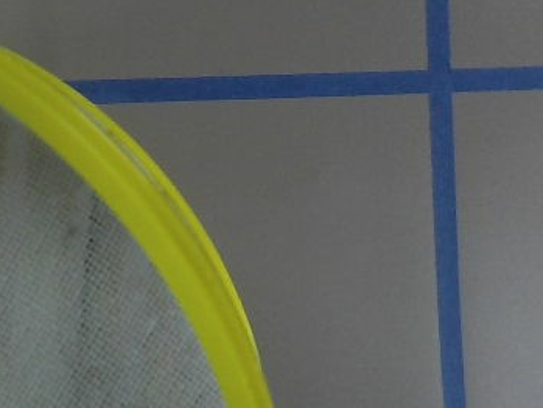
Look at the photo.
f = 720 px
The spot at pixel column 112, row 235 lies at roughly 16.3 cm from the camera.
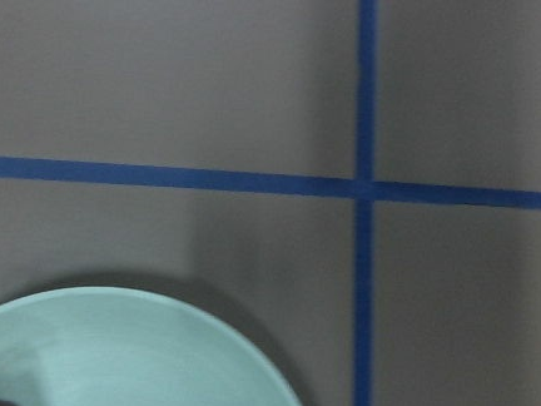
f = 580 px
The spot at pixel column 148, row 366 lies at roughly 27.0 cm from the camera.
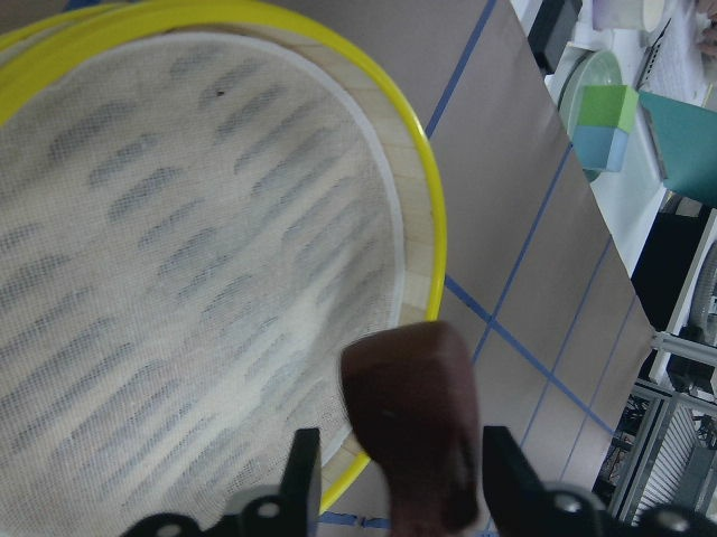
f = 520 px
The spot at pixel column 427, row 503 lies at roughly 15.2 cm from the camera.
